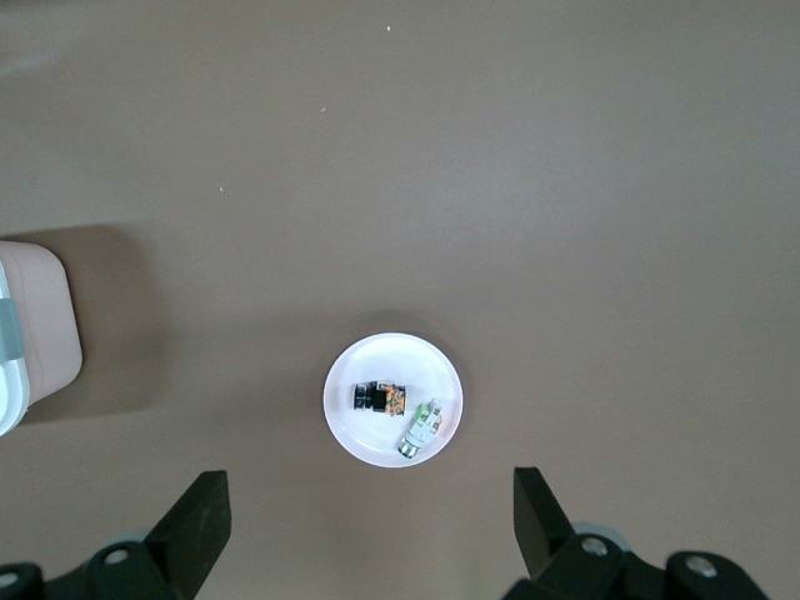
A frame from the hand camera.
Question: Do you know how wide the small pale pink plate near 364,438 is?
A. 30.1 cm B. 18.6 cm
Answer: B. 18.6 cm

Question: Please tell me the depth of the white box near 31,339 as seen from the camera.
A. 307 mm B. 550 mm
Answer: B. 550 mm

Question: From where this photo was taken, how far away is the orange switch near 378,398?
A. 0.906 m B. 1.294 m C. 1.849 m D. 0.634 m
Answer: D. 0.634 m

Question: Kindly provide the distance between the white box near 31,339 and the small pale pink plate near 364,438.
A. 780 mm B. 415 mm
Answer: B. 415 mm

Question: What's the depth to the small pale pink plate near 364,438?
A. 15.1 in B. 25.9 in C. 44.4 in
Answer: B. 25.9 in

